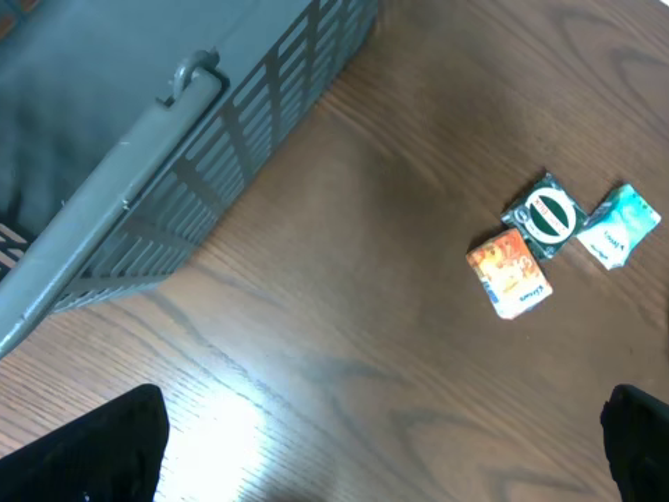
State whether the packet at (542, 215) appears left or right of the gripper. That's right.
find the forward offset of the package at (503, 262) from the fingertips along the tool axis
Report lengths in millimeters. 310mm.
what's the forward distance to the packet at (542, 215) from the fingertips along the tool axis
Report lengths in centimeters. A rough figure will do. About 35cm, forward only.
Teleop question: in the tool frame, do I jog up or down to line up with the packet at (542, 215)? The gripper should go down.
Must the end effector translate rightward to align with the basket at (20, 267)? No
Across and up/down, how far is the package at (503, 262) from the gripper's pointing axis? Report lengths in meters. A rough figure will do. You'd move 0.12m right and 0.13m down.
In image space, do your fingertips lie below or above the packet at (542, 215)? In the image, the fingertips are below the packet at (542, 215).
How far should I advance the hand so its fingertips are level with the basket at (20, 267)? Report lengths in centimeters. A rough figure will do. Roughly 7cm.
